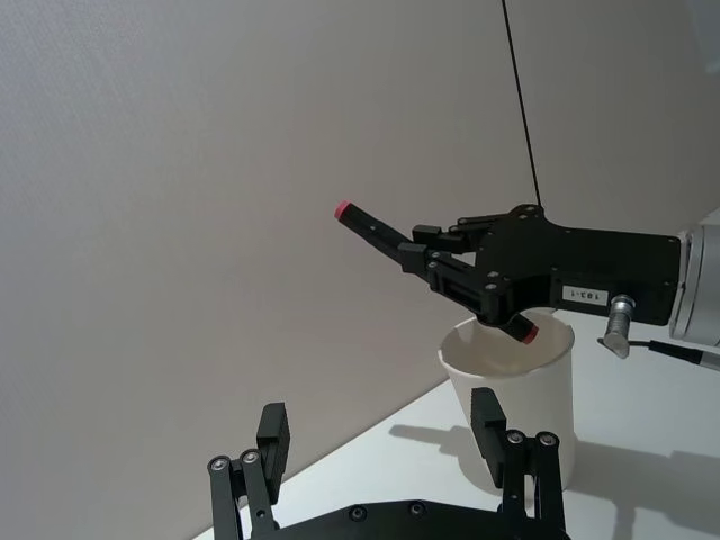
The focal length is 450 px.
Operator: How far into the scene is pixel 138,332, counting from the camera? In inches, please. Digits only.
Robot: 12.8
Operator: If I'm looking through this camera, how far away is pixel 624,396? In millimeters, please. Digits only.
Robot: 378
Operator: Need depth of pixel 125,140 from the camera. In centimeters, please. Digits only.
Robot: 30.5
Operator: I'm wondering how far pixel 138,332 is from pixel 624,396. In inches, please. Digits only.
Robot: 15.8
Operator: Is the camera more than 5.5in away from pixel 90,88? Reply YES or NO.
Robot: YES.
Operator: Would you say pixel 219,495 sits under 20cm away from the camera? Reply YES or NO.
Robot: YES.
